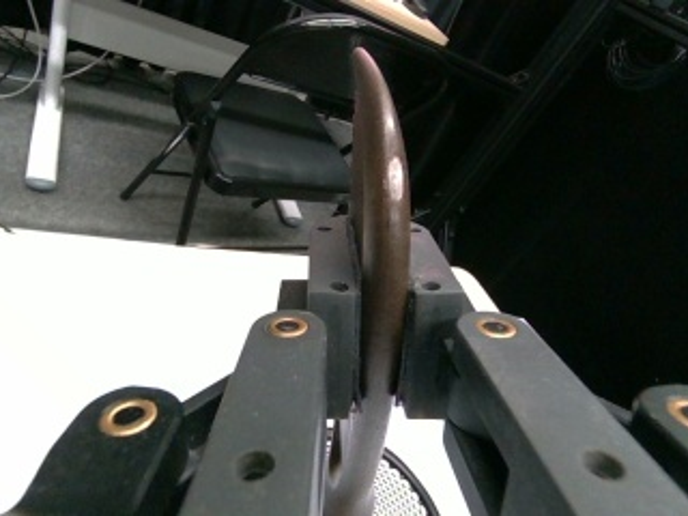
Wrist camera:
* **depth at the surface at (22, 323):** 27.0 centimeters
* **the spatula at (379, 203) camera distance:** 8.3 centimeters
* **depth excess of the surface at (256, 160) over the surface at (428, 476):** 62.3 centimeters
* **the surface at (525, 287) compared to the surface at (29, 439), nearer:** The surface at (29, 439)
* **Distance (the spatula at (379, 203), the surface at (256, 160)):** 91.1 centimeters
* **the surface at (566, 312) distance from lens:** 123.3 centimeters
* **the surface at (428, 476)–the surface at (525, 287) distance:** 110.3 centimeters
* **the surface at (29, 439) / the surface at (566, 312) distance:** 124.9 centimeters
